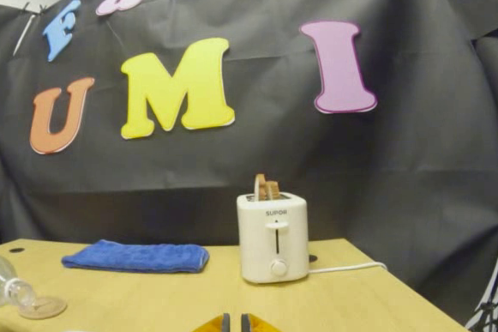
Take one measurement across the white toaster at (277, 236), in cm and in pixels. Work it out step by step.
Physical size ≈ 12.2 cm
Edge pixels: (239, 239), (307, 235)
Apparent size = sqrt((307 - 239)^2 + (239 - 235)^2) = 68 px
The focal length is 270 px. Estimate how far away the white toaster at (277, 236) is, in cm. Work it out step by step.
Depth = focal length * physical size / apparent size = 270 * 12.2 / 68 = 48.4 cm
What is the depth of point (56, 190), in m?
0.792
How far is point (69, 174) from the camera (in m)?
0.786
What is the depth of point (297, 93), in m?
0.637
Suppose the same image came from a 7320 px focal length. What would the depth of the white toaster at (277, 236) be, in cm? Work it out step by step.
Depth = focal length * physical size / apparent size = 7320 * 12.2 / 68 = 1313.3 cm
